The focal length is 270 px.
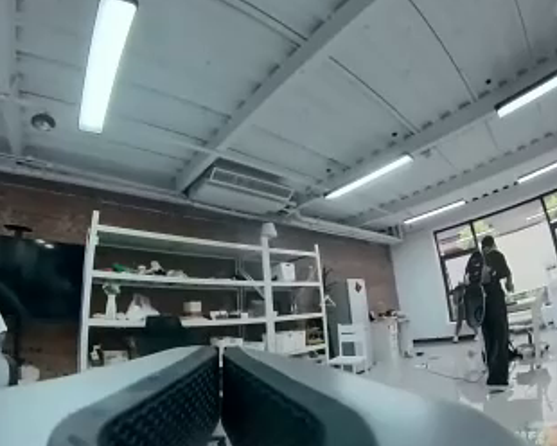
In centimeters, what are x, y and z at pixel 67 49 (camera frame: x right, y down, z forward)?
(-159.5, -136.9, 147.1)

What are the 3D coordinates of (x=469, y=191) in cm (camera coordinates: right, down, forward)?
(382.4, -57.9, 496.8)

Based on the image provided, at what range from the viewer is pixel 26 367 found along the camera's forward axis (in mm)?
1807

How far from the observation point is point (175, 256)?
3305 mm

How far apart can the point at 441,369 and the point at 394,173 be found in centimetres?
310.7

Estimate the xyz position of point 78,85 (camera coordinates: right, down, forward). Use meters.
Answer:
(-1.747, -1.239, 1.827)

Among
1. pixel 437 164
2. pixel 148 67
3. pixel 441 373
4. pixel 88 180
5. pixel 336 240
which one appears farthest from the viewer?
pixel 336 240

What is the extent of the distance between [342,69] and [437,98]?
1.22 meters

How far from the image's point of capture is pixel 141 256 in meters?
3.00

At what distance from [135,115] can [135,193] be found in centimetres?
112.6

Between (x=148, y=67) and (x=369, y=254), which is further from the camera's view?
(x=369, y=254)

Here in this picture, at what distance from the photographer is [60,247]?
2.08m

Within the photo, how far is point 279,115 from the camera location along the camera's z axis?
8.971 feet

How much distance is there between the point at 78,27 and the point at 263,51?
143.7cm

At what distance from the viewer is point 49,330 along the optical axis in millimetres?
2087

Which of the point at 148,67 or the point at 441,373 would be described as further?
the point at 441,373

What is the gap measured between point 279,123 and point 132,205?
210.0 cm

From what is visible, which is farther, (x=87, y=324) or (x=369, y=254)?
(x=369, y=254)

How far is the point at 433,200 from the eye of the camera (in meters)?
5.19

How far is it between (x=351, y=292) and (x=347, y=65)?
3485 mm

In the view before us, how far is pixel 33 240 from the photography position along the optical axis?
1923mm

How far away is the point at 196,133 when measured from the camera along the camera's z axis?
2.80m

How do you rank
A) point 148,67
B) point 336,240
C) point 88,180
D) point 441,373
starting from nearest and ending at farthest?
point 148,67 < point 88,180 < point 441,373 < point 336,240
